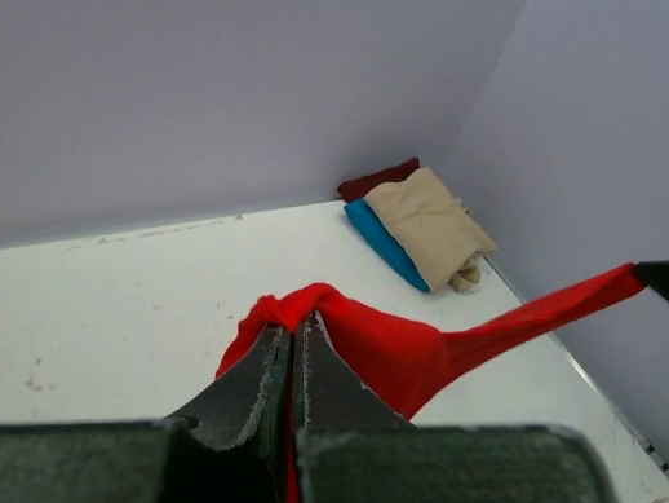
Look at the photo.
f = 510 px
Checking the spot at pixel (x=273, y=27) against the spot at pixel (x=404, y=133), the one with less depth is the spot at pixel (x=273, y=27).
Checking the spot at pixel (x=335, y=9) against the spot at pixel (x=446, y=136), the one with less depth is the spot at pixel (x=335, y=9).
Checking the spot at pixel (x=328, y=440) against the spot at pixel (x=258, y=339), the one with less depth is the spot at pixel (x=328, y=440).
The depth of the spot at pixel (x=78, y=69) is 61.3 centimetres.
The 3D distance between the spot at pixel (x=446, y=136) and the spot at pixel (x=335, y=9) comes to 44.8 centimetres.
distance from the spot at pixel (x=273, y=27) to the spot at pixel (x=258, y=339) is roughly 67.4 centimetres
The distance from the spot at pixel (x=78, y=69) to the spot at pixel (x=404, y=133) is 61.0 centimetres.
